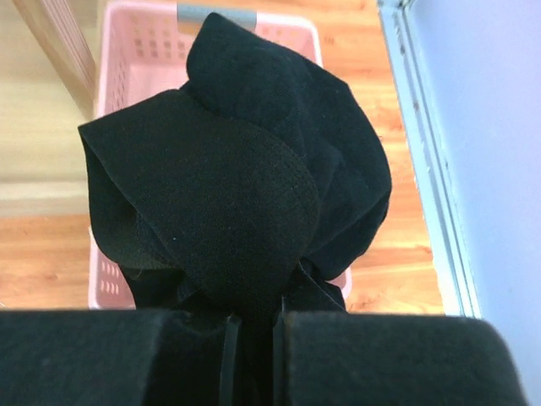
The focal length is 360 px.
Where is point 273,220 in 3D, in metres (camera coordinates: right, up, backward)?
(0.001, -0.004, -0.095)

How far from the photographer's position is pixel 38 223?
353mm

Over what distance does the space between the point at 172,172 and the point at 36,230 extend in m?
0.32

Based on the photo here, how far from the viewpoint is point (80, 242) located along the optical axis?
14.04 inches

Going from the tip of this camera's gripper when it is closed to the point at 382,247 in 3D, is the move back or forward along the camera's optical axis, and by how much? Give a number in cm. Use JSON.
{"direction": "forward", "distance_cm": 27.2}

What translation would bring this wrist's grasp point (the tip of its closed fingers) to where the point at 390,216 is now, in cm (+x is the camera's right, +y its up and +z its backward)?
(14.6, 0.3, -28.5)

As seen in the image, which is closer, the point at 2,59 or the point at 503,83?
the point at 2,59

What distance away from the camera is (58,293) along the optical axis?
1.117 feet

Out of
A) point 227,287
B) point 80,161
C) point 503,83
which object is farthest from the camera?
point 503,83

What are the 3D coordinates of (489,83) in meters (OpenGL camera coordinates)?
(0.281, 0.153, -0.450)

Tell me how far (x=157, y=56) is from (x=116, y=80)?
2.93 inches

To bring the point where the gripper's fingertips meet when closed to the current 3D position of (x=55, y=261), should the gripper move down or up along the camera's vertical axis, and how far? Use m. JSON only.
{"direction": "down", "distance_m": 0.036}

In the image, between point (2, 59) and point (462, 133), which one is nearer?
point (2, 59)

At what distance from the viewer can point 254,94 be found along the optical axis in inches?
4.37

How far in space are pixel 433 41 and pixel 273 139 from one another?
0.56m

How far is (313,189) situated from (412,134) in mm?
444

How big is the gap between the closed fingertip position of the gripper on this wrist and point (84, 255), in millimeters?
273

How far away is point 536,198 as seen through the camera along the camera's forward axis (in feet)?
1.30

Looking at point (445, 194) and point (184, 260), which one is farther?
point (445, 194)

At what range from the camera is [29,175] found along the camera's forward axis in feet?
1.18

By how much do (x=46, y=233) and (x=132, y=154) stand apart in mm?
300

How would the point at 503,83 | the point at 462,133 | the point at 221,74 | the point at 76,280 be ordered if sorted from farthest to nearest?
the point at 462,133
the point at 503,83
the point at 76,280
the point at 221,74

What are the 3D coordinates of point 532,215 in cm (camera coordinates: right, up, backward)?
(30.0, -1.4, -40.1)

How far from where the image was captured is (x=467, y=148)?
1.619ft

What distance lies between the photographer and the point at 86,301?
0.34 m

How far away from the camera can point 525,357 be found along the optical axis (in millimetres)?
417
